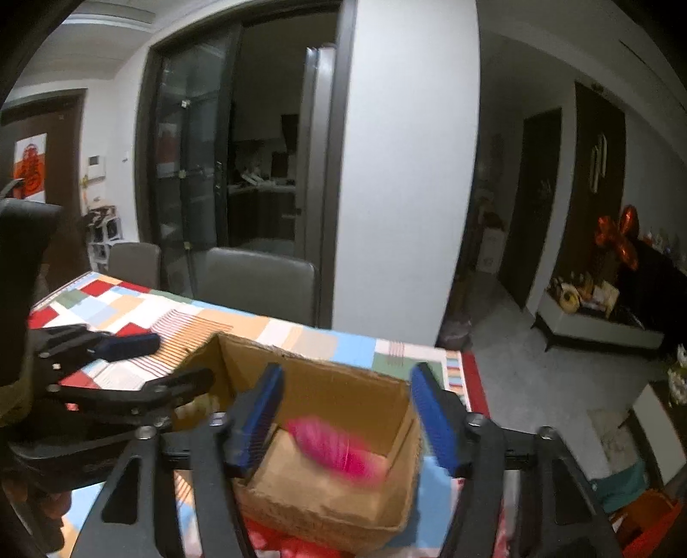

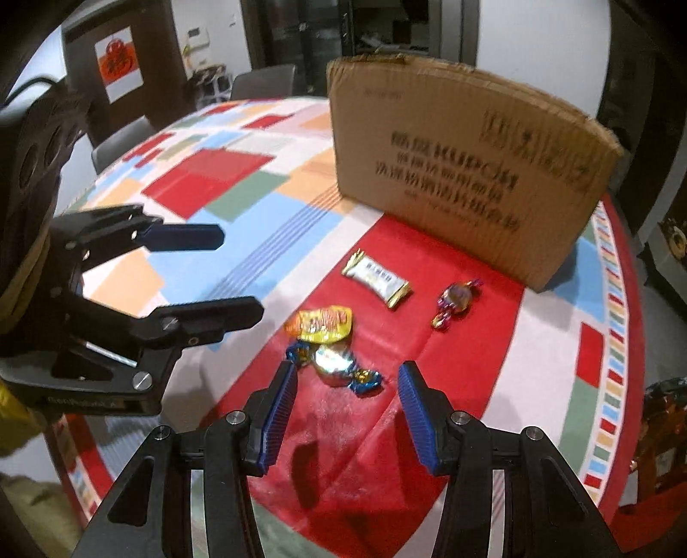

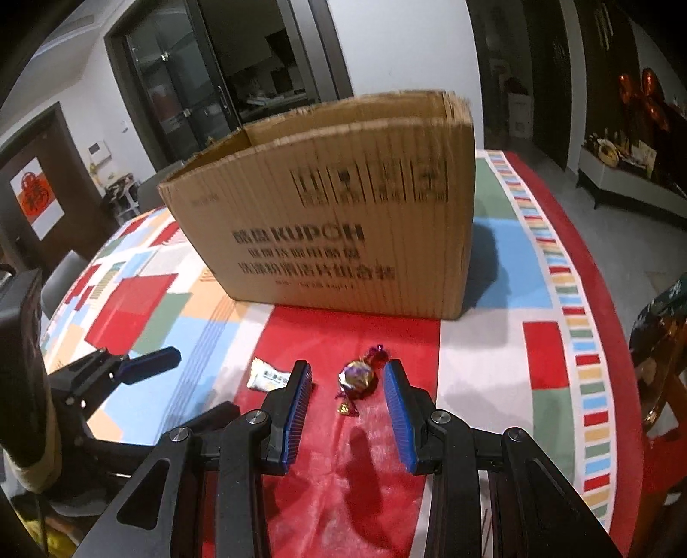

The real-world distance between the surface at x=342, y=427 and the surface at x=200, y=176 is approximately 196 mm.
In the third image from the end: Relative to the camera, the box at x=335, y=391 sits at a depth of 257 mm.
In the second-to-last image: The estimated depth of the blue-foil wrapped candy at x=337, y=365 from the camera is 160 mm.
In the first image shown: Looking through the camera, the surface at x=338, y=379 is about 248 mm away.
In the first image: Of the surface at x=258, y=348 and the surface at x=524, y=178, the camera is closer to the surface at x=258, y=348.
